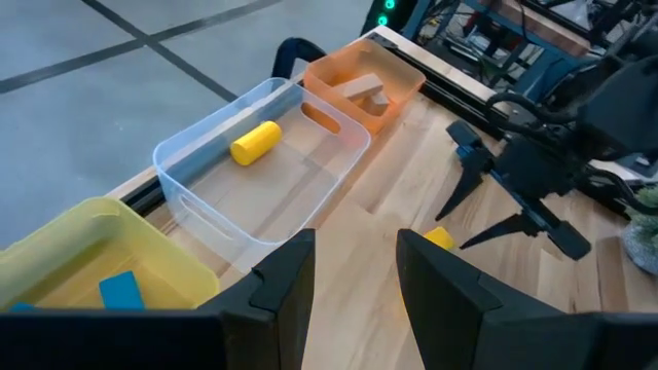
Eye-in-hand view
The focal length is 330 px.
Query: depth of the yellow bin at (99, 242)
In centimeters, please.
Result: 28.1
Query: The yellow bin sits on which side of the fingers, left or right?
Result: left
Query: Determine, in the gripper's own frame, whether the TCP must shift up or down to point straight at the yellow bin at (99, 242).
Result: down
